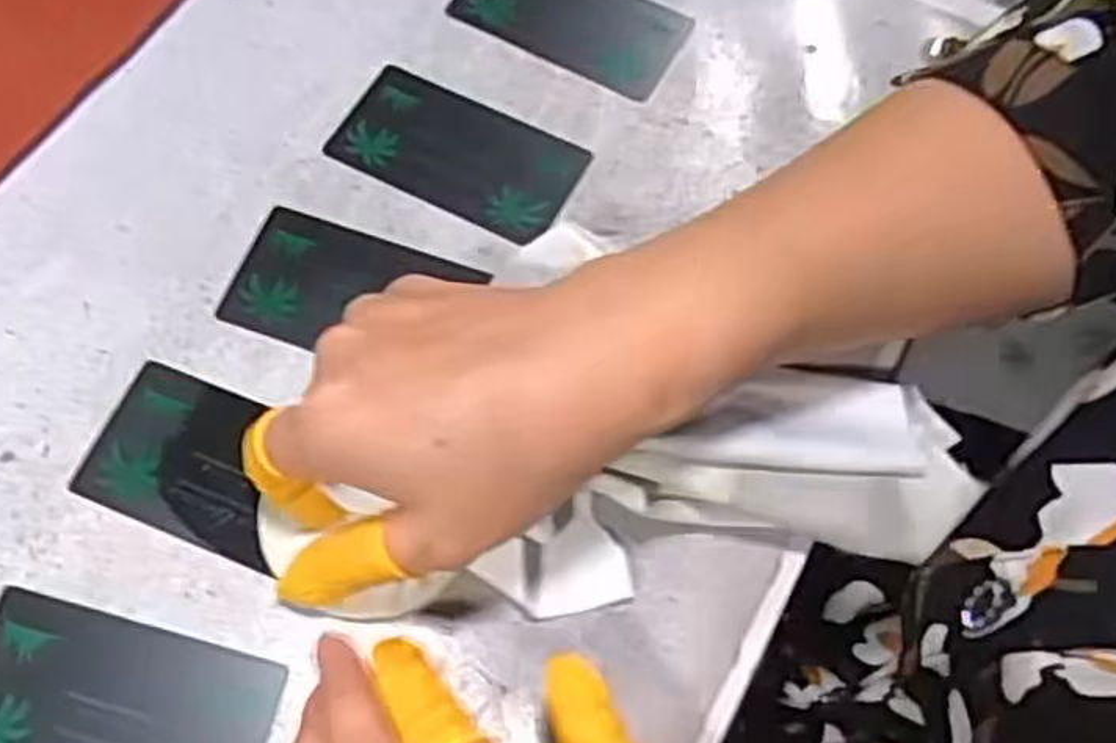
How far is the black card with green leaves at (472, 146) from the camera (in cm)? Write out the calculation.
Opposite edges: (352, 107), (564, 207)
Actual size ≈ 8.4 cm
Apparent size = √((564 − 352)² + (207 − 107)²) = 234 px
Focal length ≈ 1070 px
Depth = focal length × actual size ÷ apparent size = 1070 × 8.4 ÷ 234 = 38.4 cm
